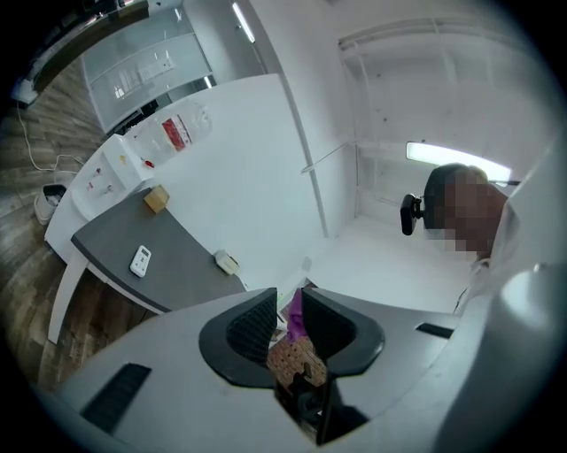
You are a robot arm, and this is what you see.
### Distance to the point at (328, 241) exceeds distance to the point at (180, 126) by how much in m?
The point at (328, 241) is farther by 1.80 m.

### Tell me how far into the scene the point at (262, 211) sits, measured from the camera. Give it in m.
It's roughly 1.32 m from the lens.

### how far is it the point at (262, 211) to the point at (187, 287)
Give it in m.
Best guess: 0.96 m.

